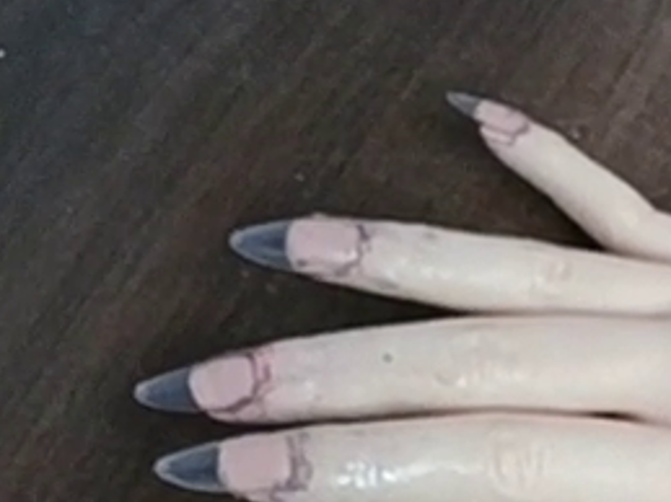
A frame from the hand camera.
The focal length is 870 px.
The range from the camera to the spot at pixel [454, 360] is 142 mm.
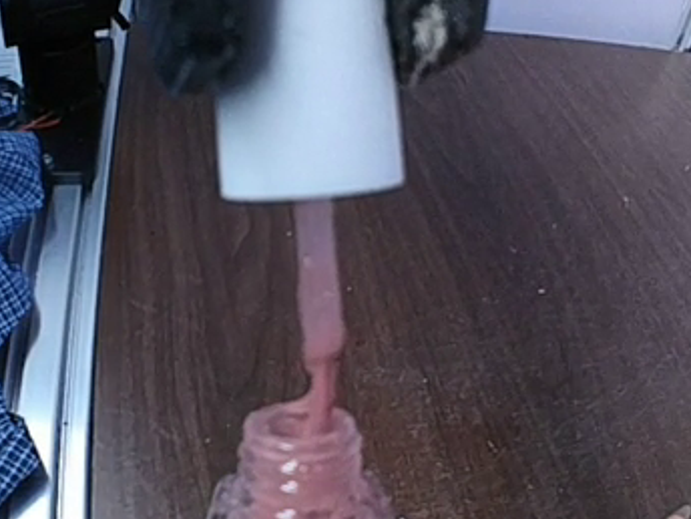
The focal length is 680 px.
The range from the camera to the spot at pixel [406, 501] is 337 mm.
